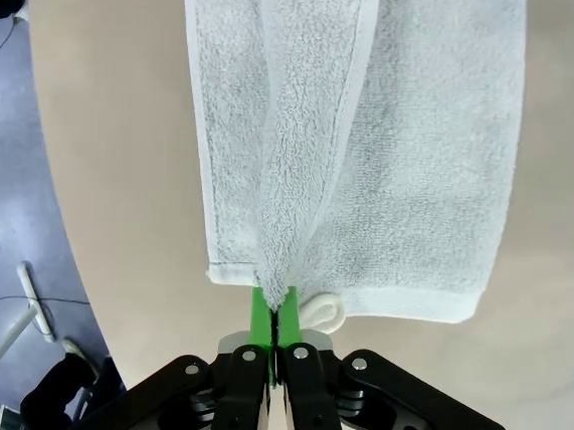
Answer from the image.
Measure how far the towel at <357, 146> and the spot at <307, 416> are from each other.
Roughly 13 cm.
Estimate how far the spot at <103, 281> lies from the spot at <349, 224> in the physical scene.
Roughly 18 cm.
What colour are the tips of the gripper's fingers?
Bright green
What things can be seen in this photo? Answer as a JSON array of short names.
["towel", "gripper", "table", "floor", "cable", "person's leg and shoe"]
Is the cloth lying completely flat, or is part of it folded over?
Part of it is folded over on top of the rest.
